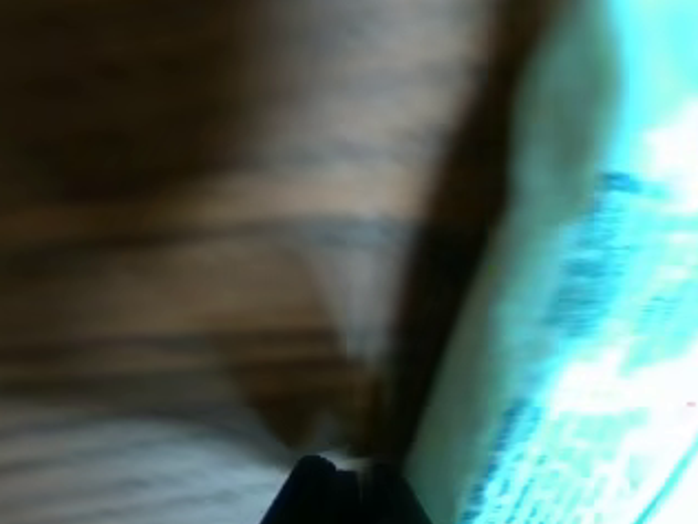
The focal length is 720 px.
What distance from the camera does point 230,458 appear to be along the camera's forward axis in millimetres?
98

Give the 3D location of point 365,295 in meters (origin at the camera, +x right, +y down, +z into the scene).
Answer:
(0.002, 0.004, 0.091)

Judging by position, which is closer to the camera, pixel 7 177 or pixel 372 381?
pixel 7 177

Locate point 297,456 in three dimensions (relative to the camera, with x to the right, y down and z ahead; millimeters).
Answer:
(-7, 27, 101)

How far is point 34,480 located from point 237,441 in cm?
2.6

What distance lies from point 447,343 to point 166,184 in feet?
0.141

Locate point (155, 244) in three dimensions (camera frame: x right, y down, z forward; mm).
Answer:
(-22, -2, 81)

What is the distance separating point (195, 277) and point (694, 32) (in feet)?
0.202

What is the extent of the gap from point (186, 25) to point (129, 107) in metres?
0.010

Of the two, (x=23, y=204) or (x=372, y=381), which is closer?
(x=23, y=204)

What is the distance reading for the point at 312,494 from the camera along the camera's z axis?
0.082 metres

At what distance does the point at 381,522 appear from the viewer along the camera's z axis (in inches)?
2.94

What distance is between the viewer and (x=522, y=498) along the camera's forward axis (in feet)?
0.315

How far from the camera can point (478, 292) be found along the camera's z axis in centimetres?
9.2

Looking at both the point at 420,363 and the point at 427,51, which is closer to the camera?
the point at 427,51

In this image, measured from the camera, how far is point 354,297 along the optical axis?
0.296ft

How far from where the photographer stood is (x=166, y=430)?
3.67 inches

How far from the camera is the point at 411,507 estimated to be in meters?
0.078

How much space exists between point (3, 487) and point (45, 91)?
0.171 feet

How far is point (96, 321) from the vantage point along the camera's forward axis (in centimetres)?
8.4
